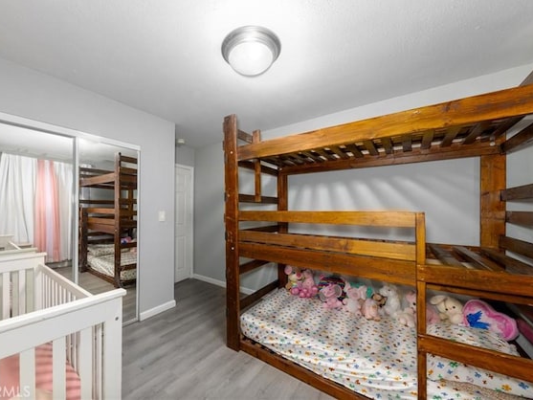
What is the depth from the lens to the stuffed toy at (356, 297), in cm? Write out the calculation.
Edge pixels: (354, 282), (354, 313)
Actual size parallel to the image plane ≈ 30.9 cm
Size in pixels = 313 − 282 = 31 px
Focal length ≈ 220 px
Distance = focal length × actual size / size in pixels = 220 × 30.9 / 31 = 219.3 cm
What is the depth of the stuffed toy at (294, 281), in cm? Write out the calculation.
Edge pixels: (294, 266), (292, 293)
Actual size parallel to the image plane ≈ 33.3 cm
Size in pixels = √((294 − 292)² + (293 − 266)²) = 27 px
Distance = focal length × actual size / size in pixels = 220 × 33.3 / 27 = 271.3 cm
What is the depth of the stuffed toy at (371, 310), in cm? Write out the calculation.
Edge pixels: (370, 298), (370, 319)
Actual size parallel to the image plane ≈ 20.0 cm
Size in pixels = 319 − 298 = 21 px
Distance = focal length × actual size / size in pixels = 220 × 20.0 / 21 = 209.5 cm
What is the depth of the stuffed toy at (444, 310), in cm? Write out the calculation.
Edge pixels: (428, 302), (463, 313)
Actual size parallel to the image plane ≈ 29.7 cm
Size in pixels = √((463 − 428)² + (313 − 302)²) = 37 px
Distance = focal length × actual size / size in pixels = 220 × 29.7 / 37 = 176.6 cm
